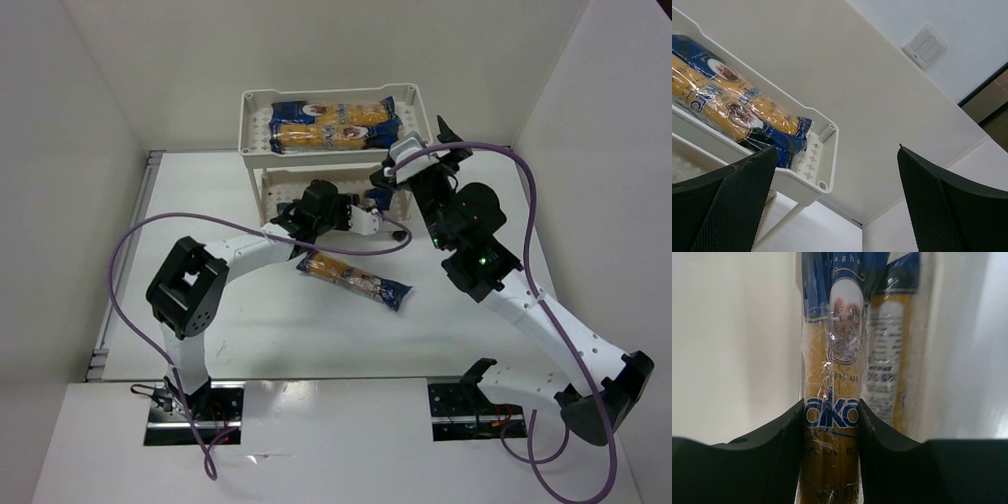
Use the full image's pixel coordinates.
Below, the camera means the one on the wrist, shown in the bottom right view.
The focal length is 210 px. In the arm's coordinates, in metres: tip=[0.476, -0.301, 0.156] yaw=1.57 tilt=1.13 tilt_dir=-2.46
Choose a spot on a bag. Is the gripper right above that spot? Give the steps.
Bag: at (831, 357)
Spot straight below the gripper: (899, 392)
Error right in the picture ~ 0.023 m, after correcting for the viewing angle (in raw pixels, the point is left of the landing spot)
Error up in the picture ~ 0.032 m
Picture right, in the arm's axes = (cos(yaw), sin(yaw)) = (cos(1.57), sin(1.57)) = (0.001, 1.000)
Picture up, in the arm's axes = (-sin(yaw), cos(yaw)) = (-1.000, 0.001)
Move = error right * picture right + error up * picture up = 0.023 * (0.001, 1.000) + 0.032 * (-1.000, 0.001) = (-0.032, 0.023) m
New position = tip + move = (0.476, -0.301) + (-0.032, 0.023) = (0.444, -0.278) m
Length of the move = sqrt((-0.032)**2 + 0.023**2) = 0.039 m
Lined up (within 0.02 m)? 0.039 >= 0.02, so no
